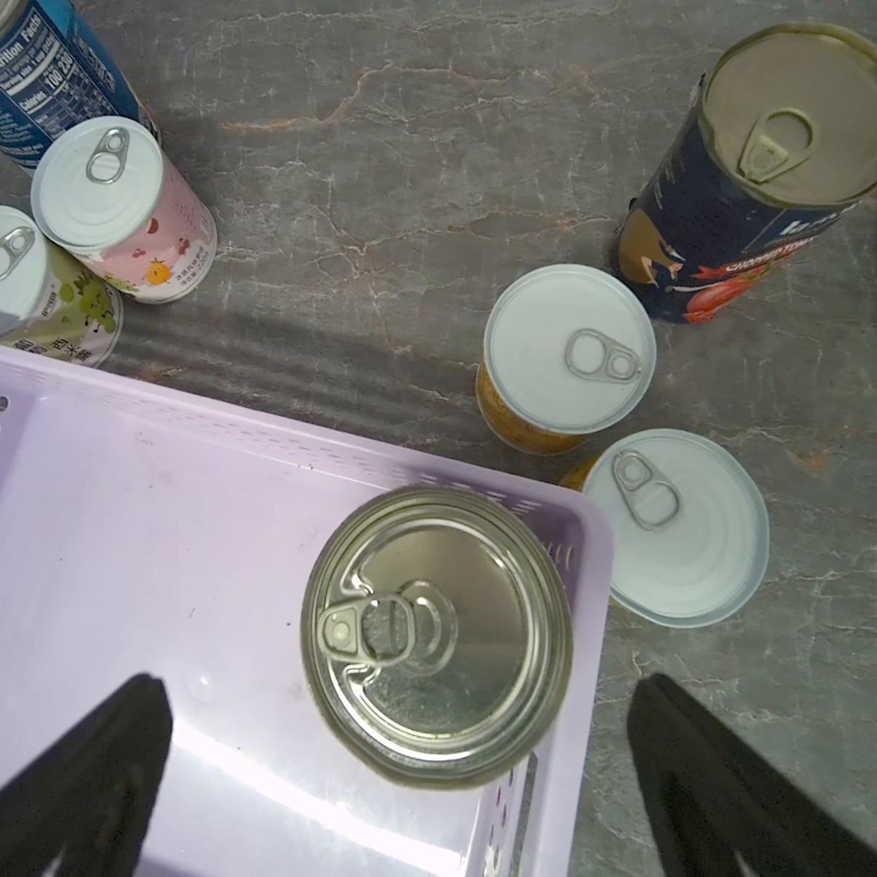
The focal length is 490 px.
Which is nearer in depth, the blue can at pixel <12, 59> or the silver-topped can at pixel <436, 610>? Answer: the silver-topped can
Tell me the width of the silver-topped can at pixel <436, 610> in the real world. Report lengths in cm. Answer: 8.4cm
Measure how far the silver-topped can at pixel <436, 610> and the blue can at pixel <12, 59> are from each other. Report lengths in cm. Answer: 29.7cm
